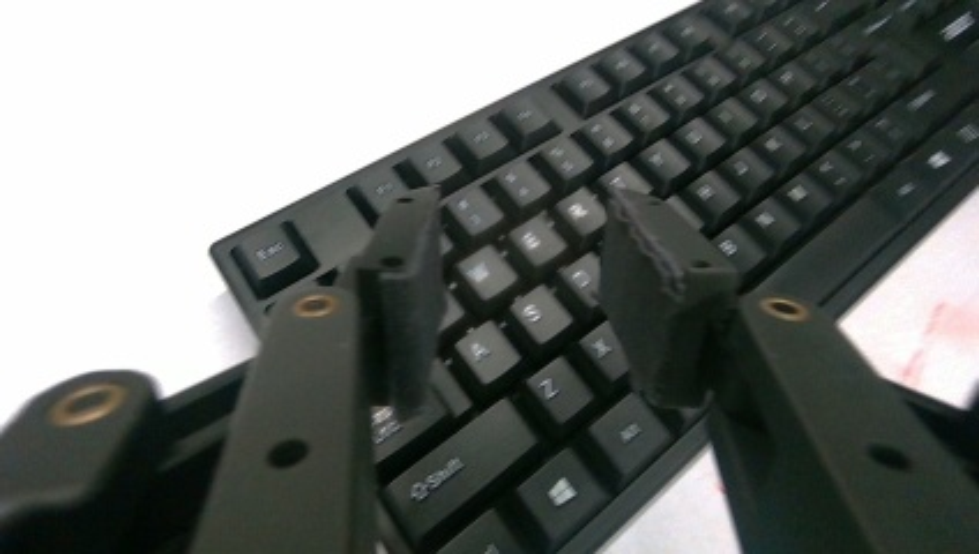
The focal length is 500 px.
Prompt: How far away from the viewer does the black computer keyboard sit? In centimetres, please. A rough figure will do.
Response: It's about 18 centimetres away.

